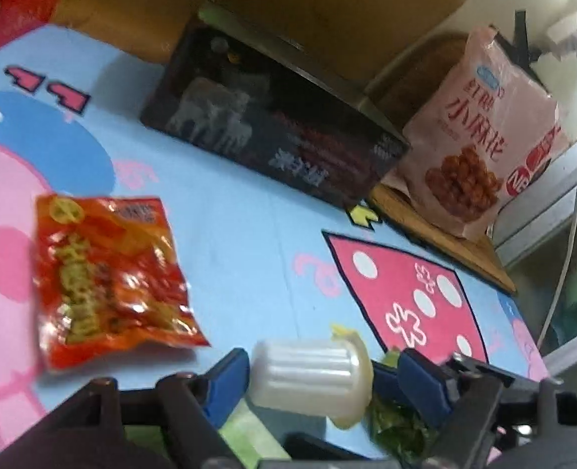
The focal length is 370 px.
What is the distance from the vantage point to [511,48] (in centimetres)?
38.3

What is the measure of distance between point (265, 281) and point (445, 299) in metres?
0.21

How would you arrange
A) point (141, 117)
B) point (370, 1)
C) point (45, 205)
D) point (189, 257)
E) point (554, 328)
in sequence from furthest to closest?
point (554, 328) > point (370, 1) > point (141, 117) > point (189, 257) > point (45, 205)

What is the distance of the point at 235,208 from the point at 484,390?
0.625ft

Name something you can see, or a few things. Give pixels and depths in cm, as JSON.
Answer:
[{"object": "pink snack bag", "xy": [480, 137], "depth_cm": 38.1}, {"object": "cartoon bedsheet", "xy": [241, 226], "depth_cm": 23.2}, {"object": "white ribbed jelly cup", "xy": [311, 376], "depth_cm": 13.4}, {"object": "red-orange snack packet", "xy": [105, 281], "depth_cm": 13.7}]

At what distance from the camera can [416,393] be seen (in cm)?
11.3

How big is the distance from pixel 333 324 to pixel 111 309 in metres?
0.13

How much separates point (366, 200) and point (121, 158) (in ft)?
0.83

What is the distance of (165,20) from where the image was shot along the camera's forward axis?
1.051 feet

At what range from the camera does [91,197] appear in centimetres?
17.0

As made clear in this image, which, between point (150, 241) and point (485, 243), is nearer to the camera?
point (150, 241)

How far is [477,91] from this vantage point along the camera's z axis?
36.0 cm

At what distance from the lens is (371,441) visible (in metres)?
0.17

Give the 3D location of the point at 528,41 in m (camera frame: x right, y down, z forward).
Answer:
(0.313, -0.275, 0.377)

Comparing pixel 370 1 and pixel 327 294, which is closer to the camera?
pixel 327 294

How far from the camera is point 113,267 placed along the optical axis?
0.14 metres

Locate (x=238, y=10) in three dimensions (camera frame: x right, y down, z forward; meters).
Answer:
(-0.057, -0.231, 0.330)

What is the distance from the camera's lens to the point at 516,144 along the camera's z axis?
39.2 cm
